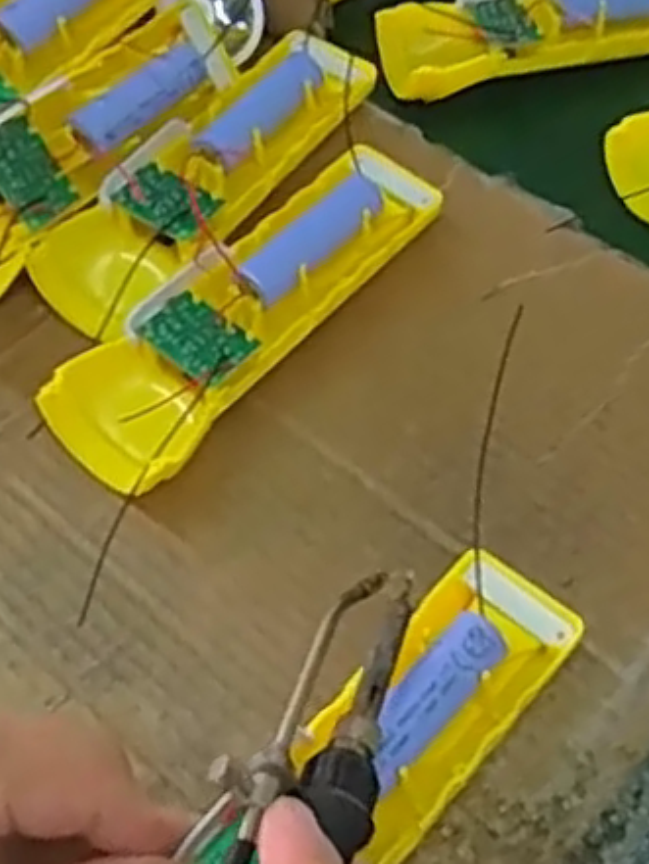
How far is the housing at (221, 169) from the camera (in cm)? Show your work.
Edge pixels: (53, 308), (343, 49)
Physical size ≈ 15.2 cm
Apparent size = √((343 − 53)² + (308 − 49)²) = 389 px
Focal length ≈ 1160 px
Distance = focal length × physical size ÷ apparent size = 1160 × 15.2 ÷ 389 = 45.3 cm
